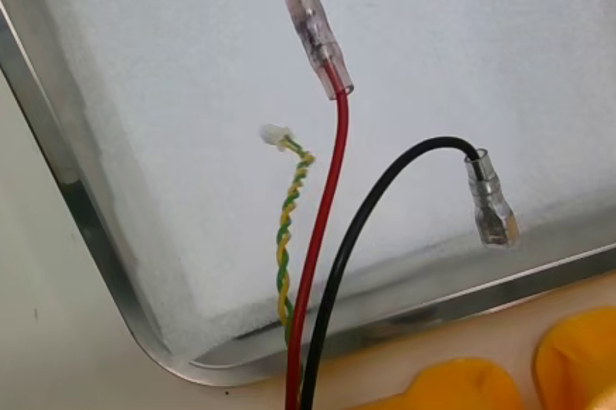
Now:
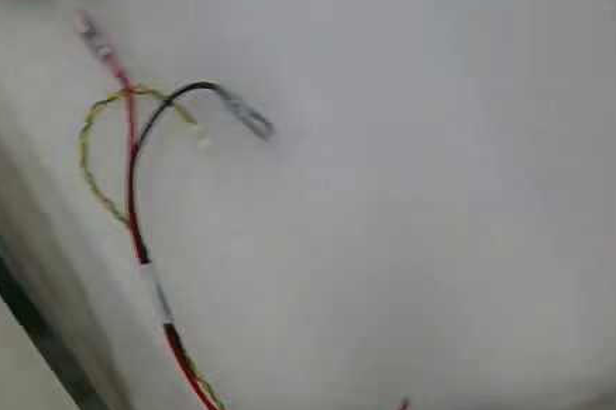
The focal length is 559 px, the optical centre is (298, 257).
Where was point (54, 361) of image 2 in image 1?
[46, 156]
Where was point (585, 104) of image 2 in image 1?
out of view
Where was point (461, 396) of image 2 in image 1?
[411, 230]
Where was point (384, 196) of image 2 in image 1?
[362, 37]
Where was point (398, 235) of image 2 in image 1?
[371, 74]
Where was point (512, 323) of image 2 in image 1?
[460, 162]
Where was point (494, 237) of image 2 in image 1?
[451, 82]
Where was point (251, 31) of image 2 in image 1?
out of view
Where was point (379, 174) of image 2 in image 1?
[361, 16]
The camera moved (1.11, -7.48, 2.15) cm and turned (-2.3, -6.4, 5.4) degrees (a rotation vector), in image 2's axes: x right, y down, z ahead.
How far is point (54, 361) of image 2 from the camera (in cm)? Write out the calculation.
Match in image 1: (46, 156)
Lens distortion: small
With the camera's turn undone = (46, 156) rotated by (2.3, 6.4, -5.4) degrees = (107, 158)
Shift in y = 158 - 361 = -203 px
Pixels from centre = 158 - 257 = -99 px
Depth = (focal length × move down - pixels from centre × move ahead) / shift = (559 × (-7.48) - (-99) × 2.15) / (-203) = (-4181.32 - (-212.85)) / (-203) = -3968.47 / (-203) = 19.5 cm
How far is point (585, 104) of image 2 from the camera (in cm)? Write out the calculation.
Match in image 1: out of view, so can't triangulate
Depth ≈ 16.3 cm
